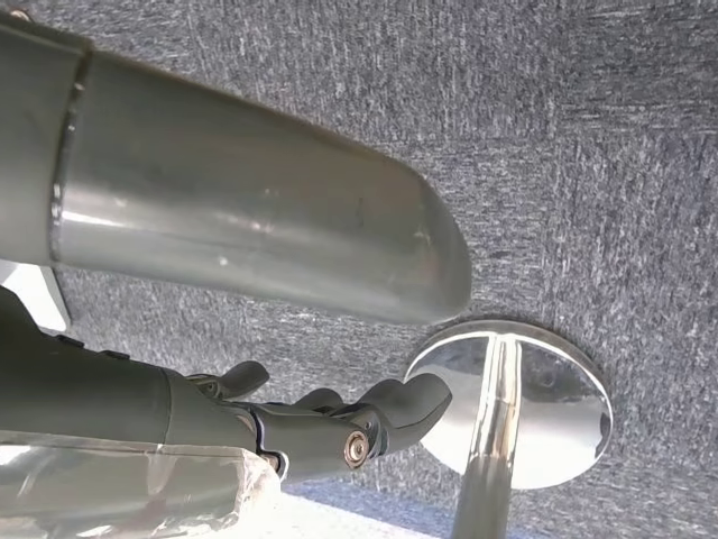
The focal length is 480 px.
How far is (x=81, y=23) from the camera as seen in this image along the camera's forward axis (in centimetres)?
68.1

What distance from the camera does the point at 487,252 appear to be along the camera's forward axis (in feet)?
2.170

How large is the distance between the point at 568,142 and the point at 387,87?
0.720 feet

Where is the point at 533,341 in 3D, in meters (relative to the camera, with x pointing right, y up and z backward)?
(0.234, -0.098, -0.672)

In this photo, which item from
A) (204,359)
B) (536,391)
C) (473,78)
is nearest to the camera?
(473,78)

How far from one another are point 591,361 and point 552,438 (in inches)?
5.18

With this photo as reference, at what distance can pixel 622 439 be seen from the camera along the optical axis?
73.0 cm

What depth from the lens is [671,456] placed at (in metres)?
0.719

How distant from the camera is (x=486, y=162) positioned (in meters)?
0.608

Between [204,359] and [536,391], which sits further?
[204,359]

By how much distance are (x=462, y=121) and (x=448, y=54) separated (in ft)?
0.256

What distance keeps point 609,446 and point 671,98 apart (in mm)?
491

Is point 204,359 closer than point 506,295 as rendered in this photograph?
No

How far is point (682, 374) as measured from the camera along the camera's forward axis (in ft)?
2.154

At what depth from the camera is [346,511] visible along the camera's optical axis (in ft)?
3.245

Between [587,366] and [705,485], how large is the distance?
0.874 feet

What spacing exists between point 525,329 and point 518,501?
36.3 cm

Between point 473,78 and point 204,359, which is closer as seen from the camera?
point 473,78

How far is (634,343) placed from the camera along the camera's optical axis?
65.7cm

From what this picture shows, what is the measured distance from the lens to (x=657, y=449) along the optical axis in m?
0.720

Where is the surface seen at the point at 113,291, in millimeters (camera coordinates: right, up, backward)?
(-489, -43, -921)

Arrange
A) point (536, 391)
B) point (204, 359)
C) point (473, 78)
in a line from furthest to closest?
point (204, 359)
point (536, 391)
point (473, 78)

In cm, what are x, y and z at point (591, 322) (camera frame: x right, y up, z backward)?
(30.5, -7.0, -66.1)
